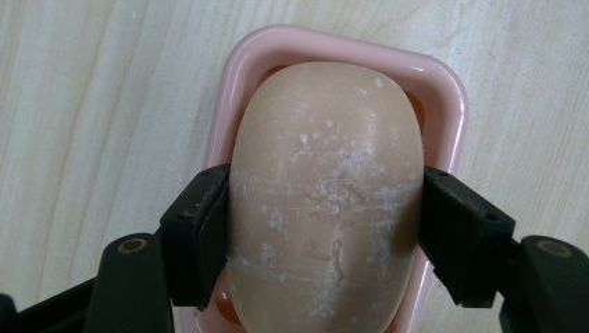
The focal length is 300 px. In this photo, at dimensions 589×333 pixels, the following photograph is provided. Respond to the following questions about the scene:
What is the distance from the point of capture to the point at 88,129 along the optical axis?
0.433ft

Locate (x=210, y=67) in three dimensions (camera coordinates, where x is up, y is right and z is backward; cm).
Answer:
(4.3, -3.6, -13.0)

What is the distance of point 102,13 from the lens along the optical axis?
12.8cm

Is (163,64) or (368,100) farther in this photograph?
(163,64)

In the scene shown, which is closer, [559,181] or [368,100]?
[368,100]

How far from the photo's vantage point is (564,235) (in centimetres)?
13.9

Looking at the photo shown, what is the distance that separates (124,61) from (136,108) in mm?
21

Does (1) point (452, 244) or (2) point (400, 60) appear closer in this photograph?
(1) point (452, 244)

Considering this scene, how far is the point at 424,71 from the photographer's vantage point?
4.20 inches

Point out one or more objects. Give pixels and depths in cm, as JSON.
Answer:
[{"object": "pink soap dish", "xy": [445, 104], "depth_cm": 10.9}]

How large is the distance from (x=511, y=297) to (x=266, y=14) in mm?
128

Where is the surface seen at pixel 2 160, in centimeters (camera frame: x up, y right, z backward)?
(0.3, -13.0, -13.3)

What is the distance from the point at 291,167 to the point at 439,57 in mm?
99

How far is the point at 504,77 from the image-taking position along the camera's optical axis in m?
0.132

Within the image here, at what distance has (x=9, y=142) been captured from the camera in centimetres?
13.2

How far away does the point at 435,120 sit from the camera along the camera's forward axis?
11.3 cm

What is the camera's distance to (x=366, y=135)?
7.4cm

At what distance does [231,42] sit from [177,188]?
68mm
